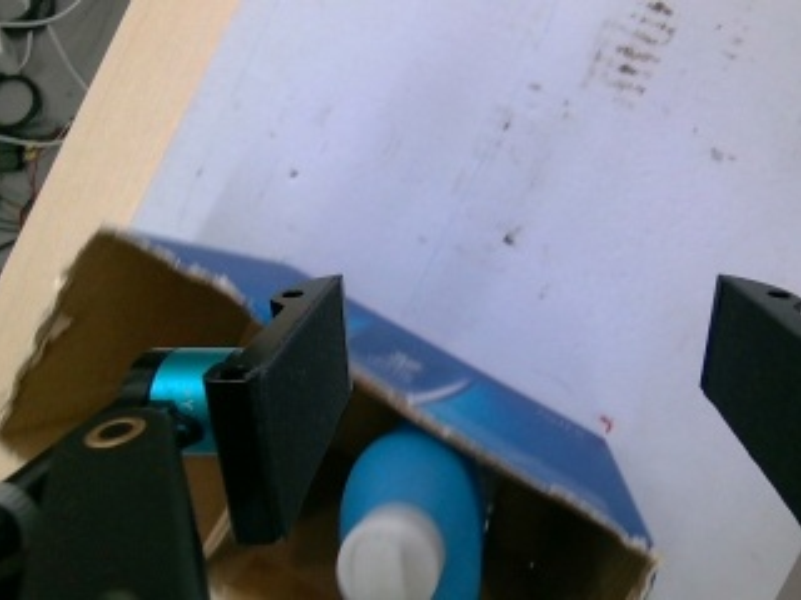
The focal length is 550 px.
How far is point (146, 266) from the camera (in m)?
0.247
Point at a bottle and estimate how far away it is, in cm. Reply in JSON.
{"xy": [411, 506], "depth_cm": 17.5}
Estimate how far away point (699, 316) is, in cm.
35.0
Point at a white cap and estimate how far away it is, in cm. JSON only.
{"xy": [389, 558], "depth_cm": 16.1}
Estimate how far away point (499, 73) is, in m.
0.362
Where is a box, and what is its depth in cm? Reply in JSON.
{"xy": [153, 293], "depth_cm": 26.3}
